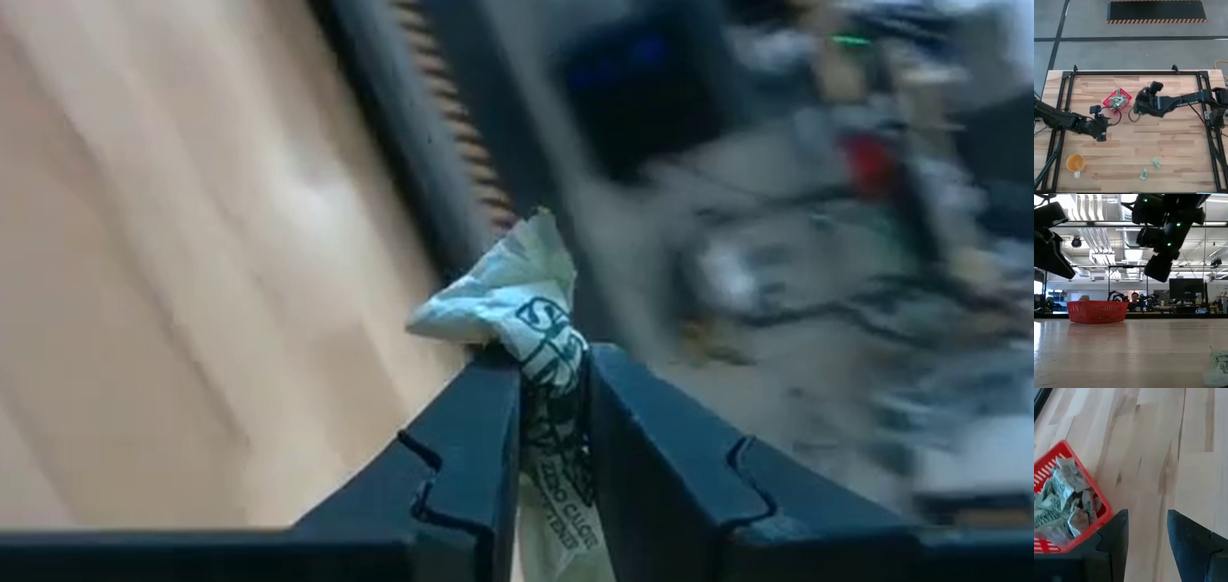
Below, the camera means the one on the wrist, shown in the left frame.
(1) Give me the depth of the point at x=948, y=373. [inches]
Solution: 138.2 inches
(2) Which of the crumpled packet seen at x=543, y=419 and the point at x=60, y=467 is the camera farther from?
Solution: the point at x=60, y=467
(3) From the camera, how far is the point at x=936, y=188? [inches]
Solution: 104.3 inches
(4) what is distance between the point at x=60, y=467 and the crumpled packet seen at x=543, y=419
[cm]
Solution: 16.1 centimetres
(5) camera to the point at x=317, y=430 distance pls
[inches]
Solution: 10.9 inches
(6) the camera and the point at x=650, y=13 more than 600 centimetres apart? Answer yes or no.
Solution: no
